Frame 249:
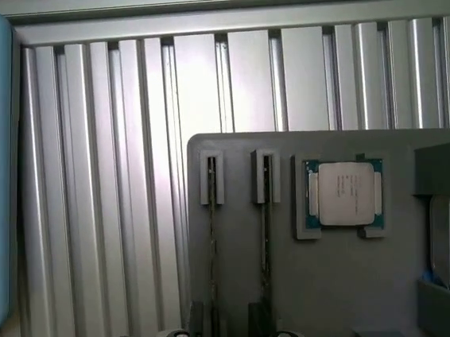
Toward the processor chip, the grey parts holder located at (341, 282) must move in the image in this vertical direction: up.
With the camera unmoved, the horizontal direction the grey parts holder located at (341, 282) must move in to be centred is left.
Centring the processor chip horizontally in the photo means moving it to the left.
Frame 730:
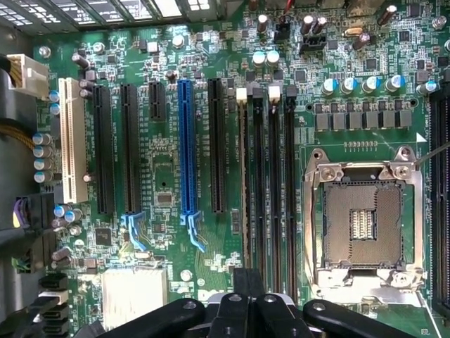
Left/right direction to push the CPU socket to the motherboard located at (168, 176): left.
